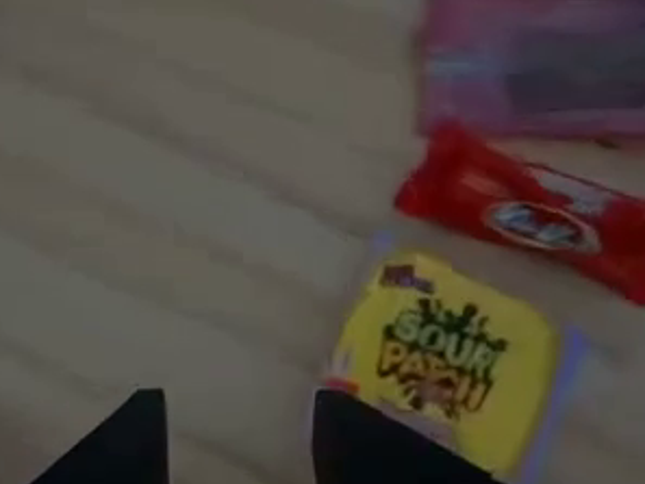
Input: Where along the depth axis is the yellow packet at pixel (450,361), counting from the camera? Measure in centimetres.
Output: 24.3
Input: Could you work out the distance between the yellow packet at pixel (450,361) and the surface at (639,72)? Measure in centimetres.
Output: 12.2
Input: How far into the scene is the surface at (439,200), counting from the camera? Measure in centimetres.
Output: 25.9
Input: Range to the surface at (639,72)? Measure in centimetres.
Output: 27.5
Input: For this image, determine the depth of the surface at (3,313). Measure in centimetres.
Output: 23.6
